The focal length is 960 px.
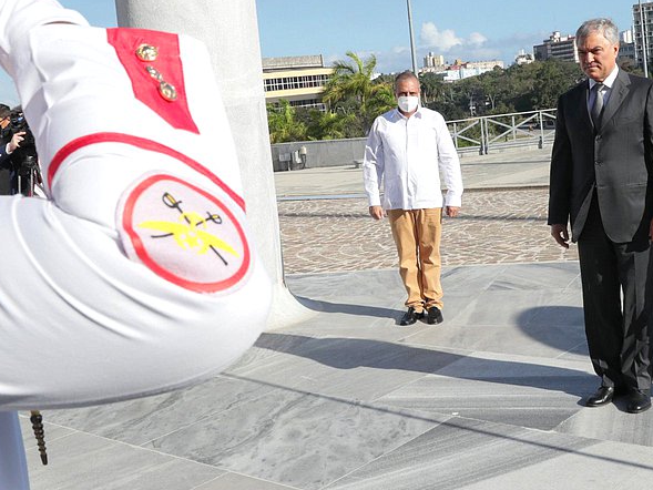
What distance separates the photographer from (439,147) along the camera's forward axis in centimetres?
714

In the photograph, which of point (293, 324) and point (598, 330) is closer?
point (598, 330)

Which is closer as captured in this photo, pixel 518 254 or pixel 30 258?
pixel 30 258

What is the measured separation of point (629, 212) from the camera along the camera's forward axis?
4740 mm

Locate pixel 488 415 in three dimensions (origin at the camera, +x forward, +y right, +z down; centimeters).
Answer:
(494, 83, 87)

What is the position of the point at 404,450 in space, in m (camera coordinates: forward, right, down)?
(4.60, 0.37, 0.97)

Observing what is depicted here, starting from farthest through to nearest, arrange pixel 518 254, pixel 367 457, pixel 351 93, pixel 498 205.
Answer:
1. pixel 351 93
2. pixel 498 205
3. pixel 518 254
4. pixel 367 457

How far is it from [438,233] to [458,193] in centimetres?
39

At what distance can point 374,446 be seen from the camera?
4704mm

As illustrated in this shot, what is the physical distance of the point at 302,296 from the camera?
842 centimetres

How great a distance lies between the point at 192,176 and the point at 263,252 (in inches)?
250

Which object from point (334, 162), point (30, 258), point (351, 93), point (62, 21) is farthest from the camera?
point (351, 93)

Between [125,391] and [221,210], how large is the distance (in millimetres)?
185

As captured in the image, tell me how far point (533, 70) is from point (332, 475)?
72.9 m

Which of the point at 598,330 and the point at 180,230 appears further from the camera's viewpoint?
the point at 598,330

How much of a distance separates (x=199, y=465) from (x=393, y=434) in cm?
95

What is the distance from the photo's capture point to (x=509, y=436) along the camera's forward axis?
15.2 feet

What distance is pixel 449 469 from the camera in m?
4.31

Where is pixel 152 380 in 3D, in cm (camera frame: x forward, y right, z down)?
(89, -16, 12)

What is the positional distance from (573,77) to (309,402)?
198 feet

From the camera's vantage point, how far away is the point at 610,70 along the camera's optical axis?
489 centimetres

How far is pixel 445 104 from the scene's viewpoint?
64.1 metres

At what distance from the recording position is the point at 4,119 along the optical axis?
26.6 ft
